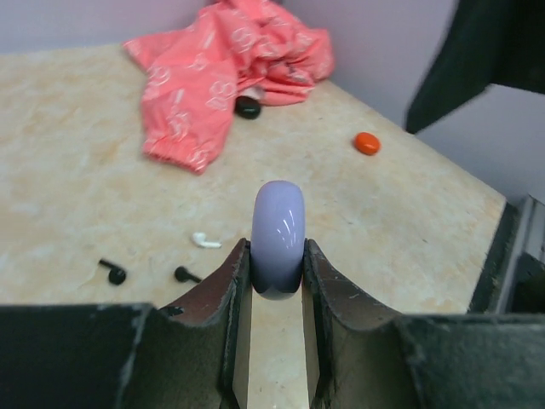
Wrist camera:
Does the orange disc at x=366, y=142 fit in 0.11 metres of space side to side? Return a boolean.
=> True
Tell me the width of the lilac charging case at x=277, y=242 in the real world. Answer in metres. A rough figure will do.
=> 0.02 metres.
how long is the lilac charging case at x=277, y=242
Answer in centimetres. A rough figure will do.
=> 5 centimetres.
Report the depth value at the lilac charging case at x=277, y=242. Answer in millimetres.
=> 117 millimetres.
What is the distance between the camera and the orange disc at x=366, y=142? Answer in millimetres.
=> 585 millimetres.
